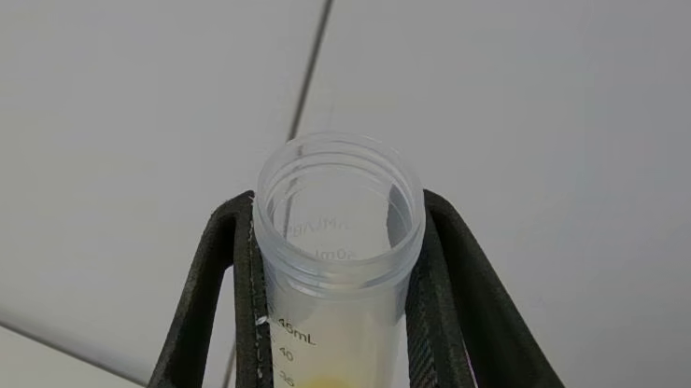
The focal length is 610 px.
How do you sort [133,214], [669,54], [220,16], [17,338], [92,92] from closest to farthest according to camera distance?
[669,54] → [220,16] → [92,92] → [133,214] → [17,338]

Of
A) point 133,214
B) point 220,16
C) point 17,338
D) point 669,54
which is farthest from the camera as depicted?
point 17,338

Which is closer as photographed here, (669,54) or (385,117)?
(669,54)

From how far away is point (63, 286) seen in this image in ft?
1.61

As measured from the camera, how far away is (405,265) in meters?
0.11

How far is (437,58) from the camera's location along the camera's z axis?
34.9 cm

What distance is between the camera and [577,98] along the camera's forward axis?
13.61 inches

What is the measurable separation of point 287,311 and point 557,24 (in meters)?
0.27

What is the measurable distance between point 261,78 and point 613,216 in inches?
8.81

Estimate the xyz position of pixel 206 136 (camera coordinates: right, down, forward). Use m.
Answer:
(-0.092, -0.038, 0.400)

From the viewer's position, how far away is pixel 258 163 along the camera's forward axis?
1.317 ft

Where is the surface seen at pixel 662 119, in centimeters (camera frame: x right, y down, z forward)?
(16.6, -3.8, 34.3)

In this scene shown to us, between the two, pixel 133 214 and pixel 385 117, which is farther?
pixel 133 214

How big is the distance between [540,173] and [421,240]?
27.8cm

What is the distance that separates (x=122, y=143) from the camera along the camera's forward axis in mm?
416

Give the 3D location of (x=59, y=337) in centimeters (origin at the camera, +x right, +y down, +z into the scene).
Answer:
(-26.1, 13.0, 52.2)

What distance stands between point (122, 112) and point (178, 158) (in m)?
0.05

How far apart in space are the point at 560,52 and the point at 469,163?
7.8 cm

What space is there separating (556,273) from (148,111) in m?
0.28

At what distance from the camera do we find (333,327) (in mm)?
110

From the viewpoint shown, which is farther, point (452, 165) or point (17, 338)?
point (17, 338)

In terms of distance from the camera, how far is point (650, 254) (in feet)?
1.24

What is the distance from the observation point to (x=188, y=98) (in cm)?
39.0
